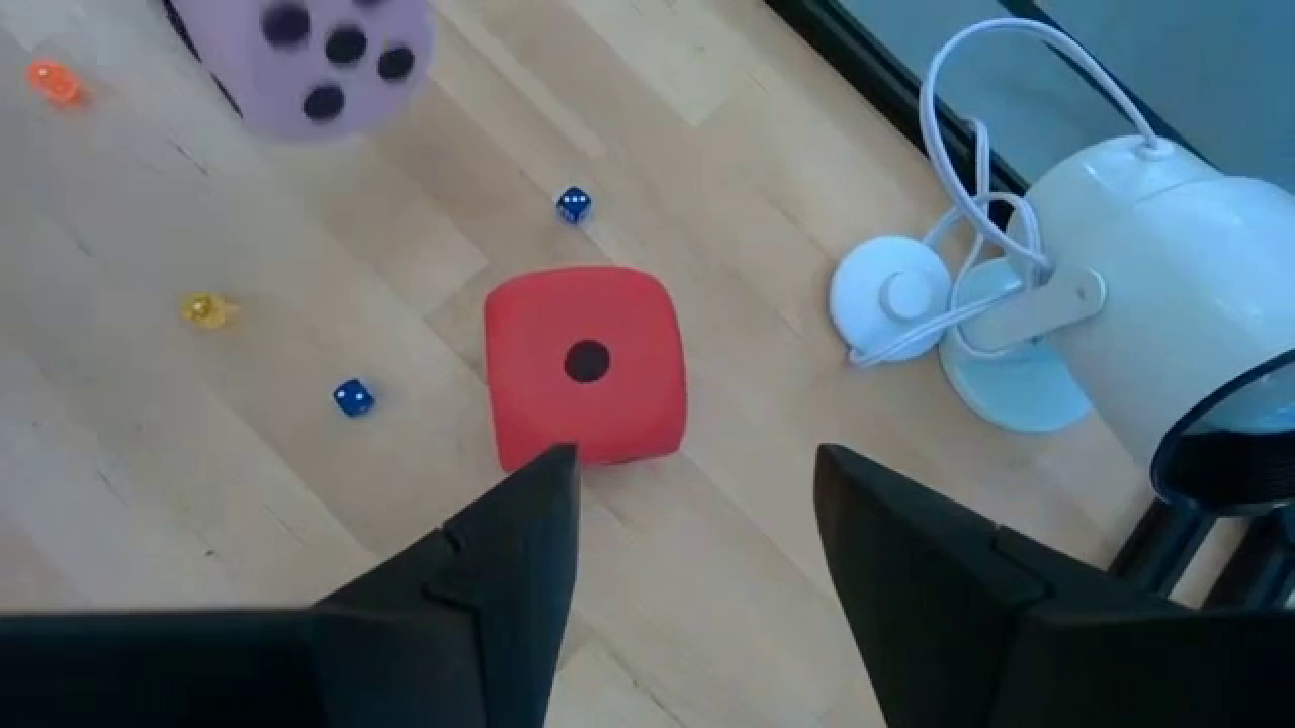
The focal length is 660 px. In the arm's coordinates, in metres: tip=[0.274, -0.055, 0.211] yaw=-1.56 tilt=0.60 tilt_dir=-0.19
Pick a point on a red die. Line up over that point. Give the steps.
Red die: at (585, 373)
Going straight down, the gripper lands at: (604, 499)
Error right in the picture ≈ -0.014 m
Error up in the picture ≈ 0.047 m
Picture right, in the arm's axes = (cos(yaw), sin(yaw)) = (cos(-1.56), sin(-1.56)) = (0.011, -1.000)
Picture up, in the arm's axes = (-sin(yaw), cos(yaw)) = (1.000, 0.011)
Move = error right × picture right + error up × picture up = -0.014 × (0.011, -1.000) + 0.047 × (1.000, 0.011) = (0.047, 0.015) m
Goal = tip + move = (0.274, -0.055) + (0.047, 0.015) = (0.321, -0.040) m
Distance to move = √(0.047² + 0.015²) = 0.049 m
Lined up before moving (within 0.02 m)? 0.049 ≥ 0.02, so no
